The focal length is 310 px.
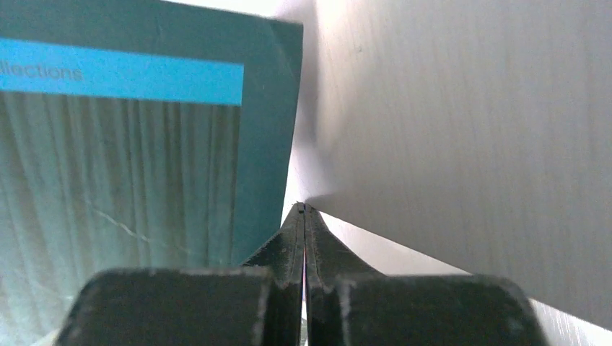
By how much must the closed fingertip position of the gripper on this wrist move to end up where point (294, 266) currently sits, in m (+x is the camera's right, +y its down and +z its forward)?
(-0.002, 0.007, -0.070)

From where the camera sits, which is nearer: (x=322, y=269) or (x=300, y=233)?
(x=322, y=269)

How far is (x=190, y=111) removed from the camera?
11.0 cm

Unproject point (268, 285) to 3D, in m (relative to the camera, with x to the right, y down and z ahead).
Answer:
(-0.004, 0.012, 0.034)

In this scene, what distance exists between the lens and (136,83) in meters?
0.101

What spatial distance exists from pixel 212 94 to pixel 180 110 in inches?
0.49

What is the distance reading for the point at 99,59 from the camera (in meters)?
0.095

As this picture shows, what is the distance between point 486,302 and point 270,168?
104 millimetres

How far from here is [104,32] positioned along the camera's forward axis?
0.305ft

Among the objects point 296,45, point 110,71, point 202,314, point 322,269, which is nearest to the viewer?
point 202,314

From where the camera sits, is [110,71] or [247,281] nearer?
[247,281]

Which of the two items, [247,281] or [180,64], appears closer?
[247,281]

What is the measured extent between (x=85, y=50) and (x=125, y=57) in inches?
0.42

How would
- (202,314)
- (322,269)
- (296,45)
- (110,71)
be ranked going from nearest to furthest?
1. (202,314)
2. (322,269)
3. (110,71)
4. (296,45)

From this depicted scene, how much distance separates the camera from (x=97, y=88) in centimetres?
9.7

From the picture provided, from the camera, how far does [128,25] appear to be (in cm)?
9.4

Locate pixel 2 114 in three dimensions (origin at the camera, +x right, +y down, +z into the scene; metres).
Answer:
(-0.089, -0.017, 0.090)

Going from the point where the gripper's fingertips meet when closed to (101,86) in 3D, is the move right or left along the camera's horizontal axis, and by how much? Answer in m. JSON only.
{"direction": "left", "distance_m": 0.064}

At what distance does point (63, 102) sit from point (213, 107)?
0.045m

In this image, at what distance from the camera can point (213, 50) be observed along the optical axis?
4.17 inches

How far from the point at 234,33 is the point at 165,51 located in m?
0.024

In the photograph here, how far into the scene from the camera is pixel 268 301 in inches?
1.29

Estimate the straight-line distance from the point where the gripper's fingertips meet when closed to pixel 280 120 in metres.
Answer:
0.047

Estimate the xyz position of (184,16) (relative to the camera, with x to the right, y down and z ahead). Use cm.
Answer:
(-4.0, -5.0, 10.0)

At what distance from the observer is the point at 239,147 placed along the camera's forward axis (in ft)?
0.398
